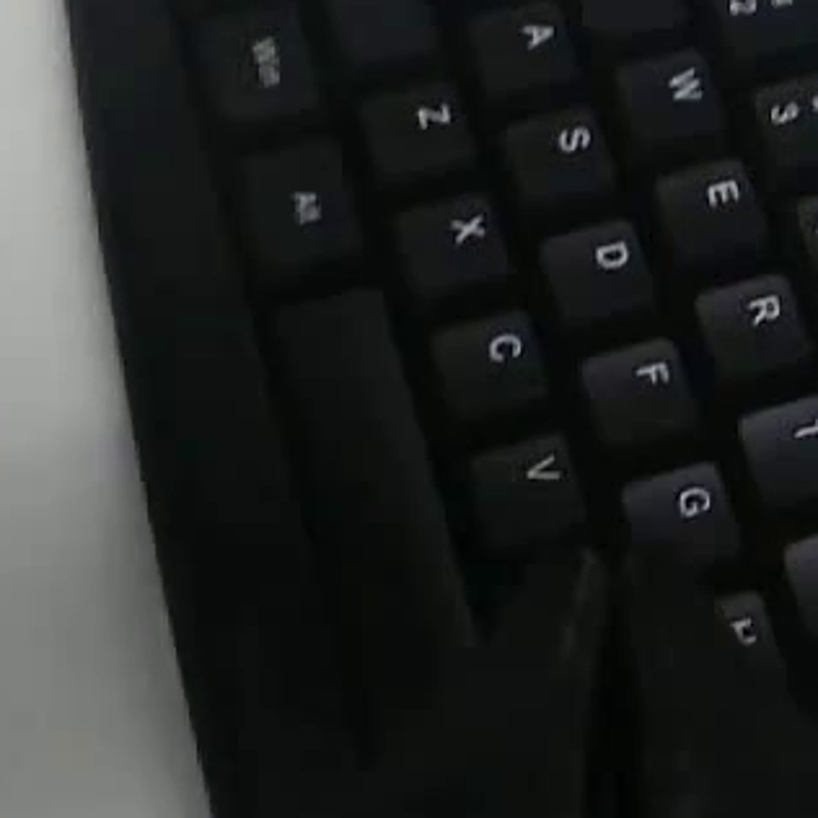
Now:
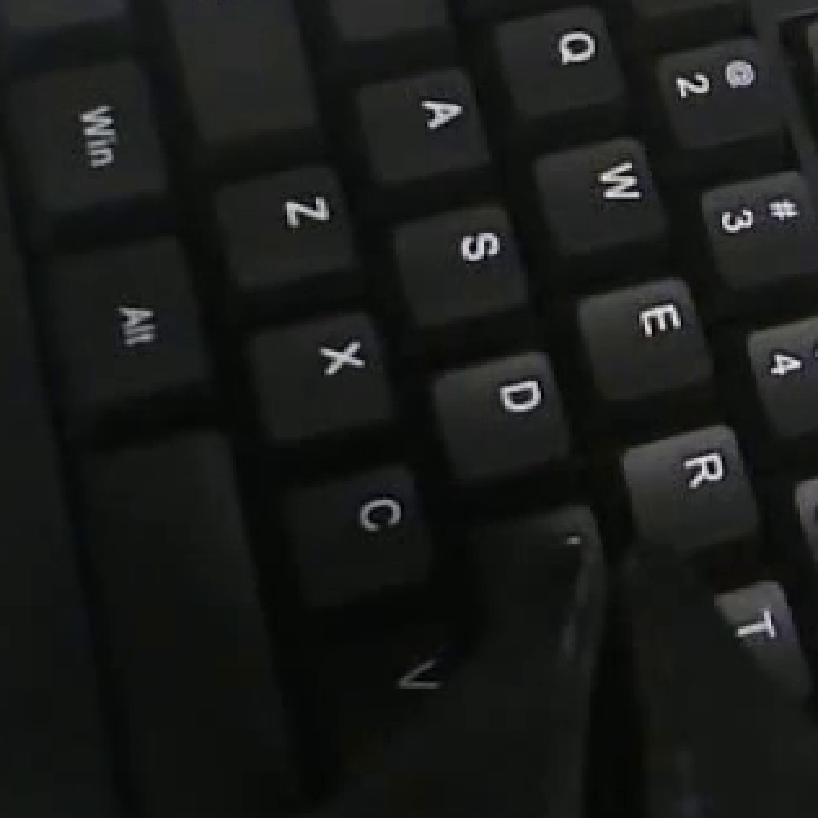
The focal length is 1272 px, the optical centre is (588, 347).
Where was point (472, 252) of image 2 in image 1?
[568, 144]
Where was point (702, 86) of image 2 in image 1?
[751, 6]
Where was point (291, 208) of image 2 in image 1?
[421, 114]
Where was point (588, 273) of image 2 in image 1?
[663, 160]
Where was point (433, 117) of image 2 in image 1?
[531, 39]
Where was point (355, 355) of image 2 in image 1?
[479, 226]
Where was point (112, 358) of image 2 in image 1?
[290, 231]
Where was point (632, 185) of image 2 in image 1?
[697, 86]
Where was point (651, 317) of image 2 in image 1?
[715, 191]
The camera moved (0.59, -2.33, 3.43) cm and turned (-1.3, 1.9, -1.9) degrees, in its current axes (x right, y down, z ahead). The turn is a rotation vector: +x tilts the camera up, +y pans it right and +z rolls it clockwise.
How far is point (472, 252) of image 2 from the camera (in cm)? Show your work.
Same point in image 1: (568, 144)
Lens distortion: small
Without the rotation = (568, 144) rotated by (1.3, -1.9, 1.9) degrees = (533, 113)
Disparity in y = 113 - 252 = -139 px
Pixels from centre = 113 - 347 = -234 px
Depth = (focal length × move down - pixels from centre × move ahead) / disparity = (1272 × (-2.33) - (-234) × 3.43) / (-139) = (-2963.76 - (-802.62)) / (-139) = -2161.14 / (-139) = 15.5 cm
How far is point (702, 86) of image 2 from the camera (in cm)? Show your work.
Same point in image 1: (751, 6)
Lens distortion: small
Without the rotation = (751, 6) rotated by (1.3, -1.9, 1.9) degrees = (721, -19)
Disparity in y = -19 - 86 = -105 px
Pixels from centre = -19 - 347 = -366 px
Depth = (focal length × move down - pixels from centre × move ahead) / disparity = (1272 × (-2.33) - (-366) × 3.43) / (-105) = (-2963.76 - (-1255.38)) / (-105) = -1708.38 / (-105) = 16.3 cm
